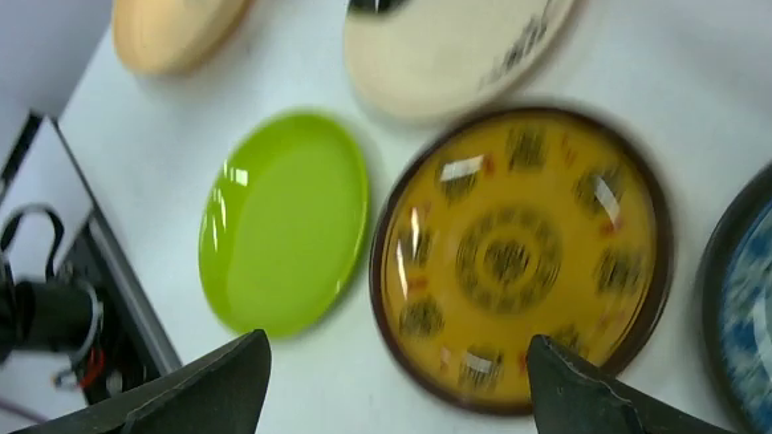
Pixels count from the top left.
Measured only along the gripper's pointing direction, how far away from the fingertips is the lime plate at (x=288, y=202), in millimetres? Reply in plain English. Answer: The axial distance from the jaws to the lime plate at (x=288, y=202) is 182 millimetres.
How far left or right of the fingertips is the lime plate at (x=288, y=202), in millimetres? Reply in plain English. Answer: The lateral shift required before the jaws line up with the lime plate at (x=288, y=202) is 83 millimetres left.
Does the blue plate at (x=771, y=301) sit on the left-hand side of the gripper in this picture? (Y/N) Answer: N
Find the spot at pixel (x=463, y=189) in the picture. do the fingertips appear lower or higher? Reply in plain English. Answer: The fingertips are lower in the picture.
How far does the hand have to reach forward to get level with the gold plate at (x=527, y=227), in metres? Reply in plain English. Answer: Only counting the approach direction, the gold plate at (x=527, y=227) is forward of the fingertip plane by 0.102 metres.
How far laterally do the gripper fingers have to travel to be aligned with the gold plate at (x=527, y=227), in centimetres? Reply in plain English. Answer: Relative to the jaws, the side-to-side position of the gold plate at (x=527, y=227) is 5.8 centimetres right.
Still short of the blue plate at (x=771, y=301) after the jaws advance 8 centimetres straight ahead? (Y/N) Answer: N
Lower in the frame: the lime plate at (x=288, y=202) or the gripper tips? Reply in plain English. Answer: The gripper tips are lower in the frame.
